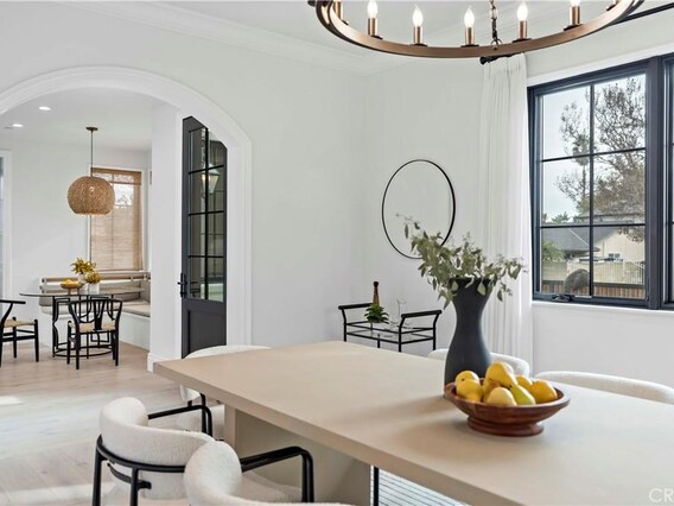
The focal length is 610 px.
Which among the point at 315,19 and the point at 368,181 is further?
the point at 368,181

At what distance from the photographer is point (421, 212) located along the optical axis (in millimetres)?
4755

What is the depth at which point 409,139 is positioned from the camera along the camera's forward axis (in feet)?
15.9

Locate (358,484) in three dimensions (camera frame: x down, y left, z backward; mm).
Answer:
(922, -88, -2417)

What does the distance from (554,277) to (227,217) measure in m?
2.44

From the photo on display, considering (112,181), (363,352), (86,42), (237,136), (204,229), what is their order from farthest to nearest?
(112,181)
(204,229)
(237,136)
(86,42)
(363,352)

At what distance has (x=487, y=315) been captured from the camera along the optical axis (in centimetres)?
411

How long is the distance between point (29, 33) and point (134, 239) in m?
6.20

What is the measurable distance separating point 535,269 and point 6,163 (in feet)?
23.6

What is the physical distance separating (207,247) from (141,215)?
15.8ft

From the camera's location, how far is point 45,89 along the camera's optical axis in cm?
368

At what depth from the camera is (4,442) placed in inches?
153

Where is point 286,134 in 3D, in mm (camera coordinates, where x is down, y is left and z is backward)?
(-932, 397, -4788)

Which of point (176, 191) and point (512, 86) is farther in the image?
point (176, 191)

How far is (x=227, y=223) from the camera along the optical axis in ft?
15.4

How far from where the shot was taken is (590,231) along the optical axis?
3793mm

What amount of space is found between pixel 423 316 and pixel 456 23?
2.14 metres

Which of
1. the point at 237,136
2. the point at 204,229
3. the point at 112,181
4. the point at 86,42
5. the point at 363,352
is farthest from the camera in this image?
the point at 112,181

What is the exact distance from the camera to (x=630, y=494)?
114 centimetres

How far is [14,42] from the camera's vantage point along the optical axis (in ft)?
11.6

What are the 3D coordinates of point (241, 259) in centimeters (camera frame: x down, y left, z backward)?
(5, 72, -456)

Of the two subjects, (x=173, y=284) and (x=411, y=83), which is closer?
(x=411, y=83)

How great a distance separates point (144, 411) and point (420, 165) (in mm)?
3242
